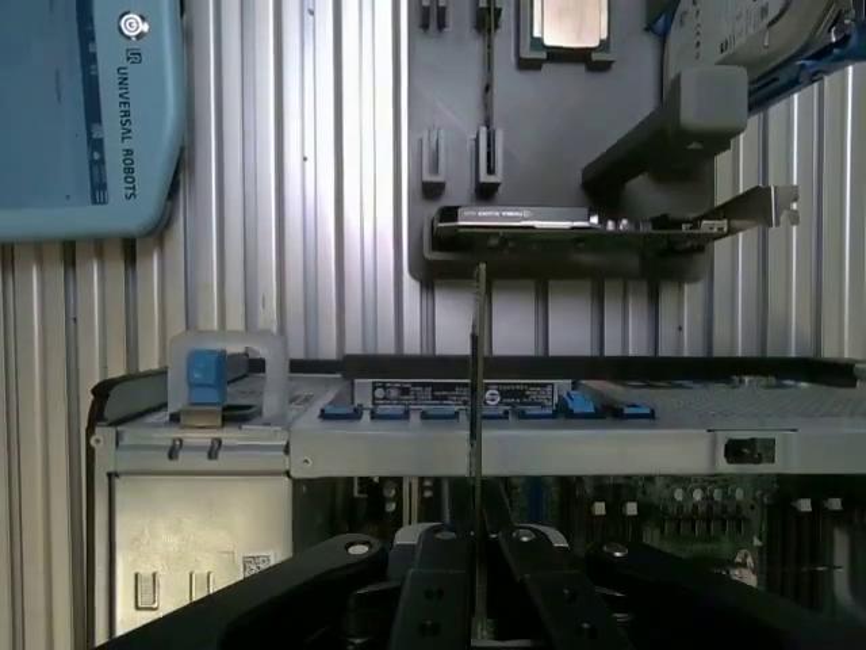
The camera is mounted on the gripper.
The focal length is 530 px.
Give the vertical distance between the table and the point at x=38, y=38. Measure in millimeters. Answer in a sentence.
Relative to the table, the height of the point at x=38, y=38 is 33 mm.

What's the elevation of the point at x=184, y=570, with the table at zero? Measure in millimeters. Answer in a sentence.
Relative to the table, the height of the point at x=184, y=570 is 166 mm.

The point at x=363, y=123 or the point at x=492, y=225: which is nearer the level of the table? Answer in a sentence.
The one that's lower is the point at x=363, y=123.

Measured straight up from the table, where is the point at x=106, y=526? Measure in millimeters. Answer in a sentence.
The point at x=106, y=526 is 166 mm above the table.

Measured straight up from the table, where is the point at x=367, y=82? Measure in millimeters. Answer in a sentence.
Relative to the table, the height of the point at x=367, y=82 is 0 mm.

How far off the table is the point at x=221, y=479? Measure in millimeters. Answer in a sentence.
The point at x=221, y=479 is 167 mm above the table.

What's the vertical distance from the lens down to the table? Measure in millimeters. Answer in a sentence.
The camera is 366 mm above the table.

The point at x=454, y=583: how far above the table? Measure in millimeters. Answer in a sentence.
Measured up from the table, the point at x=454, y=583 is at 280 mm.

